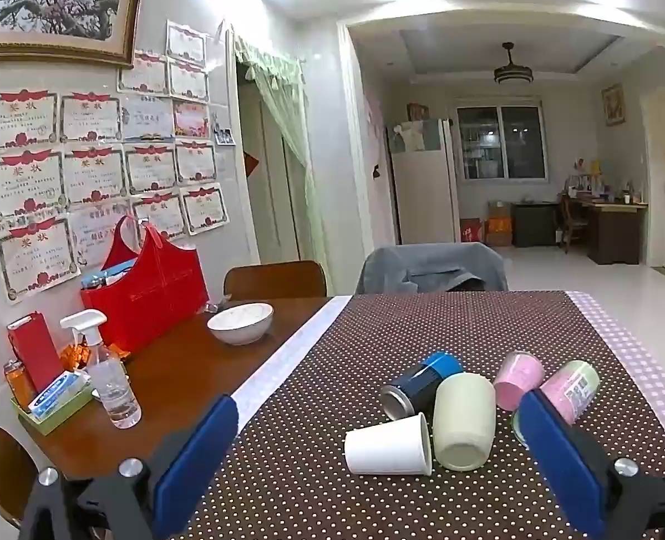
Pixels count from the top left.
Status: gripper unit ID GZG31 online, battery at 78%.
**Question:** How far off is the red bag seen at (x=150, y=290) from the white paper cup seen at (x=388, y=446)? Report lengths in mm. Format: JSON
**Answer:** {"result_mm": 838}

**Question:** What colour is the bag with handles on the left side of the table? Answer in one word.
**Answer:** Red

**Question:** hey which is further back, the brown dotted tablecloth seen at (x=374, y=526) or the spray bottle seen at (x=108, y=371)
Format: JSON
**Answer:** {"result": "spray bottle"}

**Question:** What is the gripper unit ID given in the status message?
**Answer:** The gripper unit ID is GZG31.

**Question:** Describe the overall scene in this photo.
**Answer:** A dining table in a home is partly covered by a dotted cloth, with several cups and a can lying on it between two gripper fingers. Certificates cover the wall on the left, above a bag, a bowl and a spray bottle. In the background an open room holds a fridge, a window and a desk.

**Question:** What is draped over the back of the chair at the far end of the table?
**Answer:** A grey cloth or garment

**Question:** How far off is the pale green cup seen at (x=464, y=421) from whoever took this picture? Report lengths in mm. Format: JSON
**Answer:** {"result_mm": 316}

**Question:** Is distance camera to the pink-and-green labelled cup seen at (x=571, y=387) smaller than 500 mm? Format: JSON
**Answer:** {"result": true}

